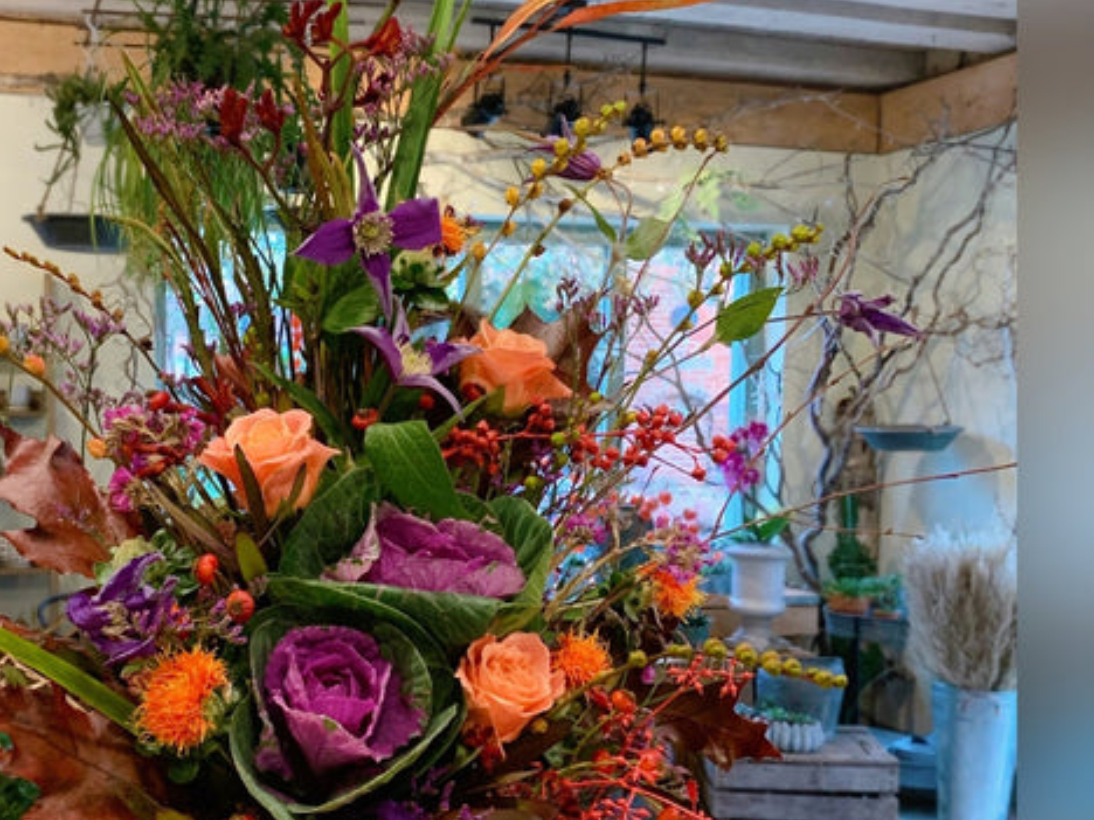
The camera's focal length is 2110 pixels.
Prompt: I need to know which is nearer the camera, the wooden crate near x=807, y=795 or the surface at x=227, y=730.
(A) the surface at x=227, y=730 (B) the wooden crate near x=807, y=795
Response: A

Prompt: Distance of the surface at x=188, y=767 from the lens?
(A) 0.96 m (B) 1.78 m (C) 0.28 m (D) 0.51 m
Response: B

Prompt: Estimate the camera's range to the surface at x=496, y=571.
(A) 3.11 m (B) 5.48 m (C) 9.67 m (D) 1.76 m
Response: D

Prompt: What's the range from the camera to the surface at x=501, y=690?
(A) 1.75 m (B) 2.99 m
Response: A

